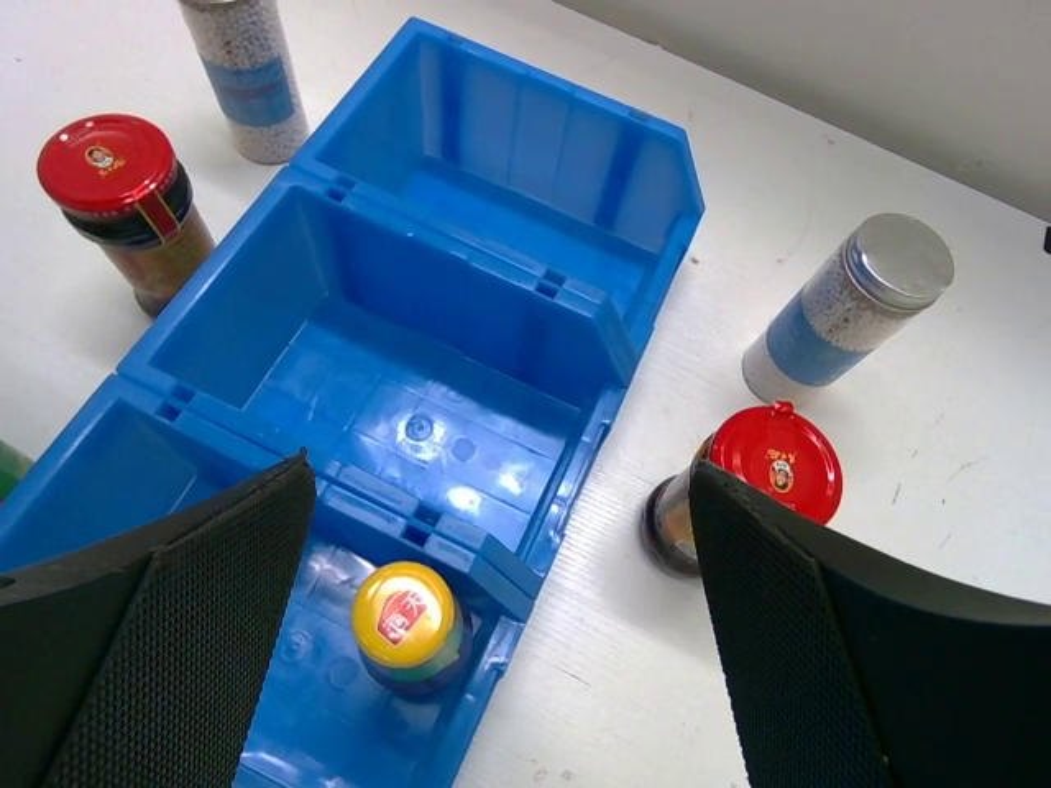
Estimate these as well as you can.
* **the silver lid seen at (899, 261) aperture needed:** 0.055m
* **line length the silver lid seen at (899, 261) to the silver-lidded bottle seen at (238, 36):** 0.422m
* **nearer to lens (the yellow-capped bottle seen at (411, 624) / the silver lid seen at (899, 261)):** the yellow-capped bottle
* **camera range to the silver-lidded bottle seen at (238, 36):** 0.408m
